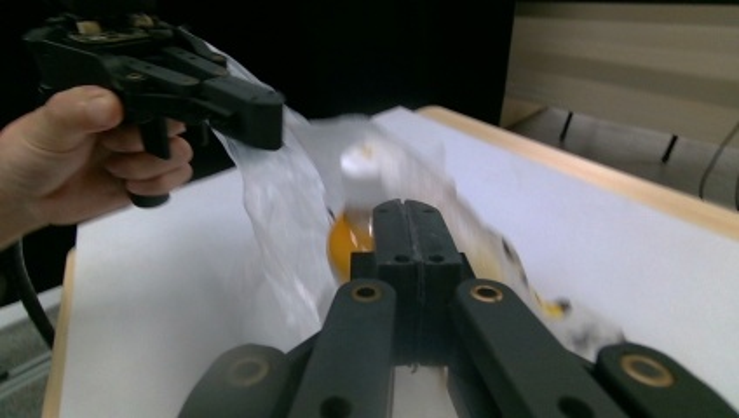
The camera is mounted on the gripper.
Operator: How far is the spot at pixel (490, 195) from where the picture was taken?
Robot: About 413 mm
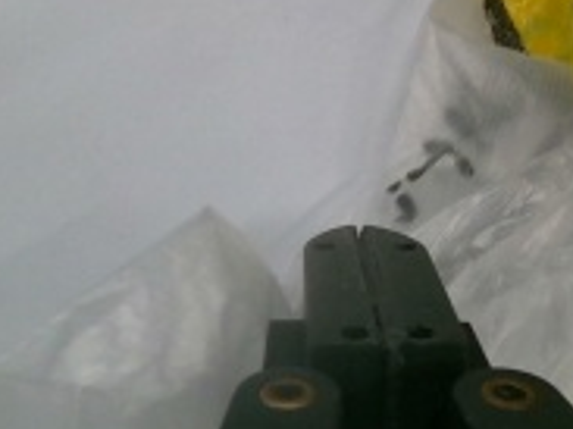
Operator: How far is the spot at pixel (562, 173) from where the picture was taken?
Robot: About 140 mm
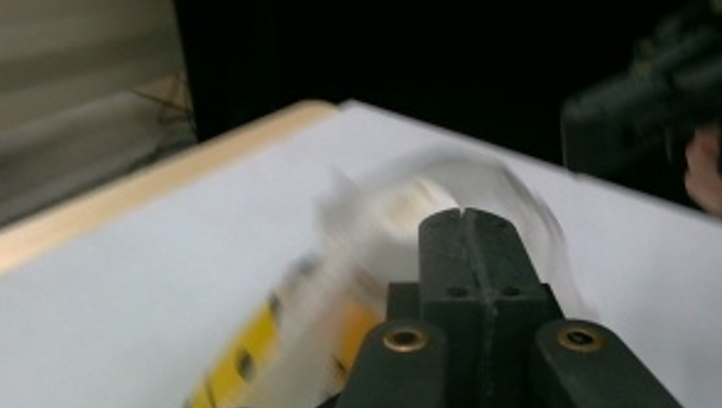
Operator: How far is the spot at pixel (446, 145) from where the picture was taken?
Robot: About 576 mm
